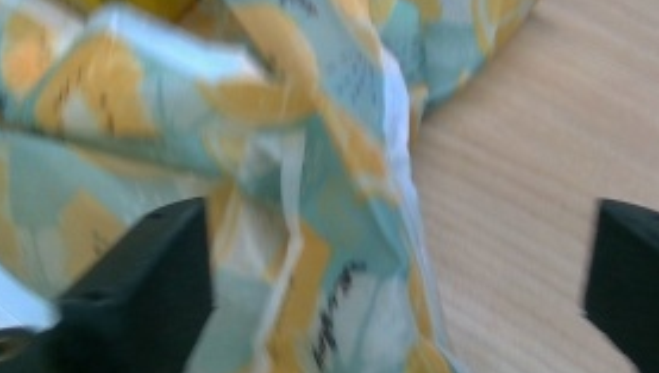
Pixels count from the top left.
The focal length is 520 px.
| the point at <503, 245> depth value | 0.16m |
| distant one of the point at <622, 295>, the point at <536, 207> | the point at <536, 207> |
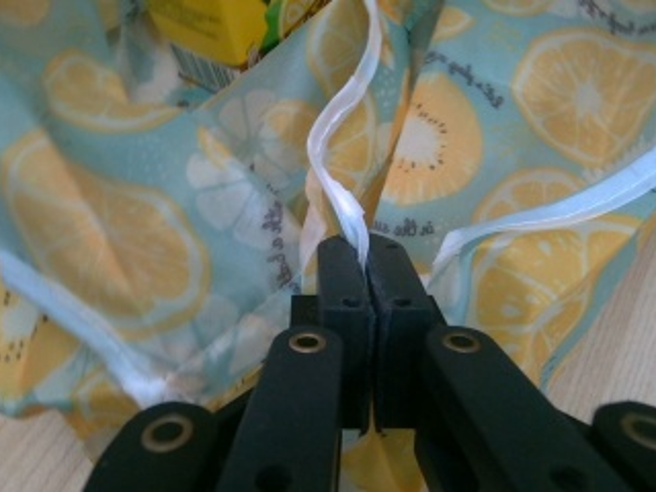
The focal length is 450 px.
| the point at <505, 261> depth value | 0.11m |
| distant one of the point at <210, 355>, the point at <437, 54> | the point at <437, 54> |
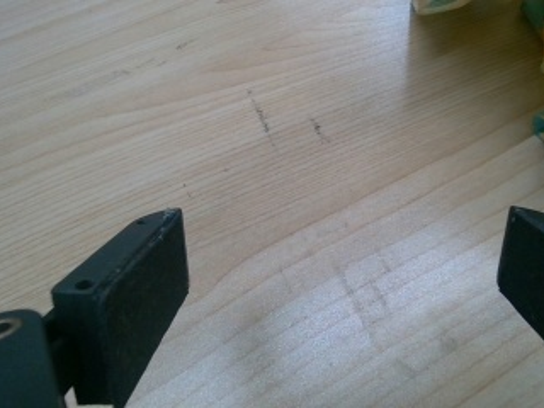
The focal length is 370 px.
| the point at <476, 128> depth value | 0.15m |
| distant one of the point at <306, 56>, the point at <436, 238> | the point at <306, 56> |
